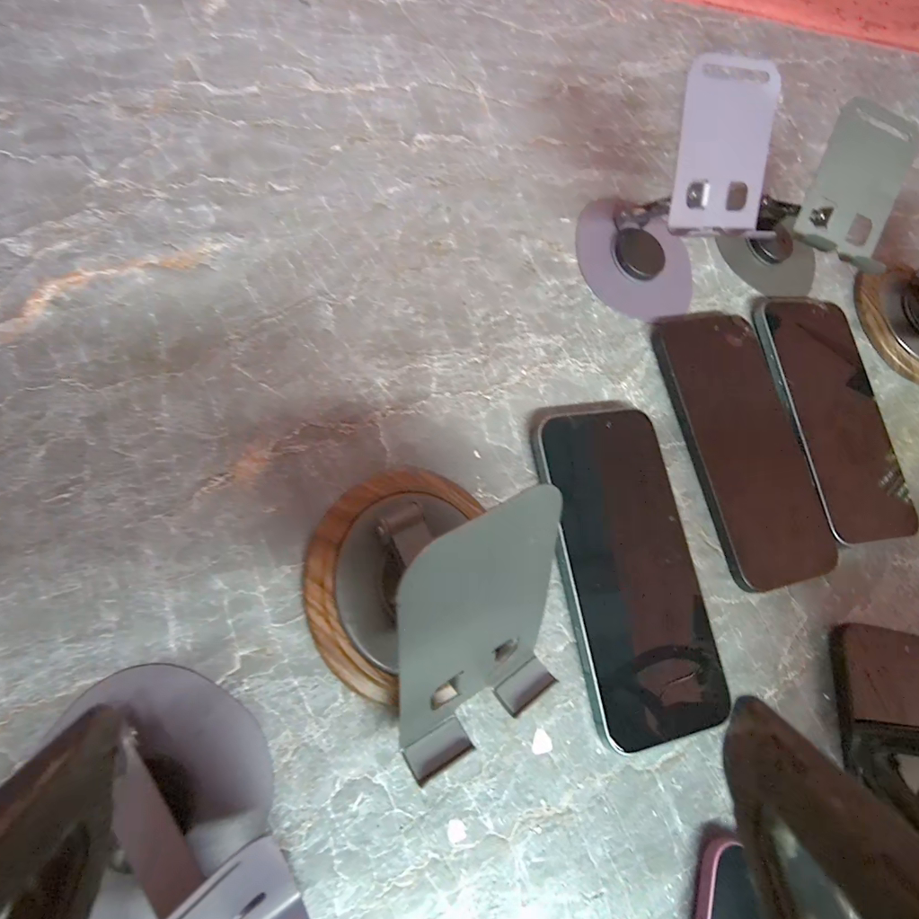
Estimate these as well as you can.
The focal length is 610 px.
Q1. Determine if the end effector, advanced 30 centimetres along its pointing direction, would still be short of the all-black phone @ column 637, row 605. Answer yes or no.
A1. no

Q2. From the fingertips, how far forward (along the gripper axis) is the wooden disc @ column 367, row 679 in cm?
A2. Close to 11 centimetres.

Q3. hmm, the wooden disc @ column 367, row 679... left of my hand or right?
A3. For the wooden disc @ column 367, row 679, it's left.

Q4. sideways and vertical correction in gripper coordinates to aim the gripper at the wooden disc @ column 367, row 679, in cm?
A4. The in-plane displacement from the gripper axis to the wooden disc @ column 367, row 679 amounts to 2 centimetres left and 12 centimetres down.

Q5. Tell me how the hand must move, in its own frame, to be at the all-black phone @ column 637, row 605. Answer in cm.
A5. It's 10 centimetres right, 13 centimetres down and 15 centimetres forward.

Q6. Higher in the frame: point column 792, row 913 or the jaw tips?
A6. The jaw tips are higher in the frame.

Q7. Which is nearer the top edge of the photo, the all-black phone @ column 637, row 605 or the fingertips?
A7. The all-black phone @ column 637, row 605 is nearer the top of the photo than the fingertips.

